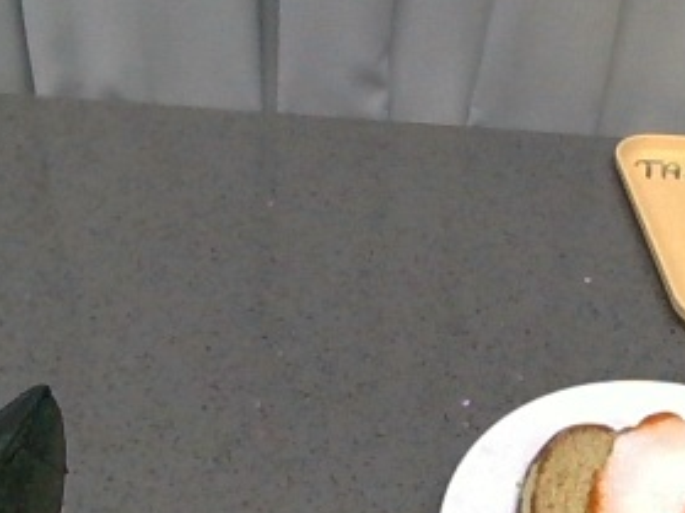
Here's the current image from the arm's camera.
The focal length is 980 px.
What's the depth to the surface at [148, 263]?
0.574 m
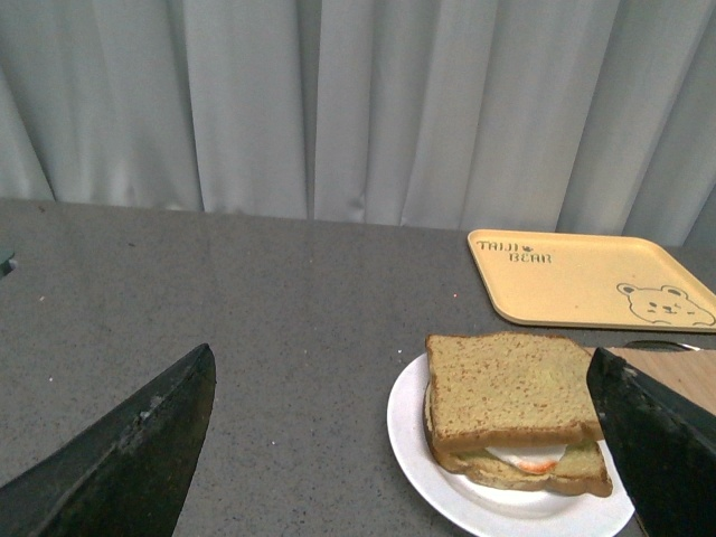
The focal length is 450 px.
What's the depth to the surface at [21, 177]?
0.726 m
